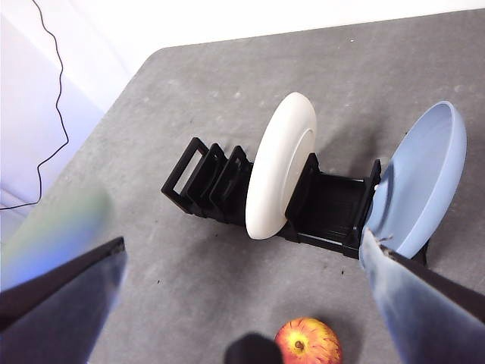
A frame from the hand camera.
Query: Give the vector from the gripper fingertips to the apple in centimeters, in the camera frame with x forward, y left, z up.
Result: (23.1, -6.1, -14.4)
